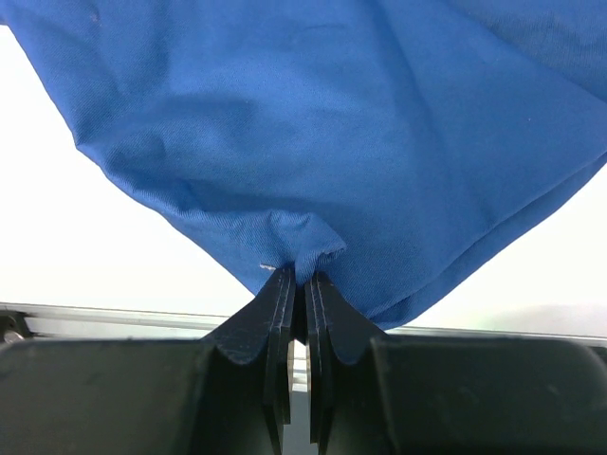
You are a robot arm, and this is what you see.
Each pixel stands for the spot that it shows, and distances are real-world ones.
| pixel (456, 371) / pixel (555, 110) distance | 23.8 cm. |
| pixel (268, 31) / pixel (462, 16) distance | 11.4 cm. |
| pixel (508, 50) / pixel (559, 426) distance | 23.4 cm. |
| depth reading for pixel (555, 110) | 21.2 cm. |
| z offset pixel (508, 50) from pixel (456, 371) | 17.7 cm. |
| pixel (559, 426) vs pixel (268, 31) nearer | Pixel (559, 426). |
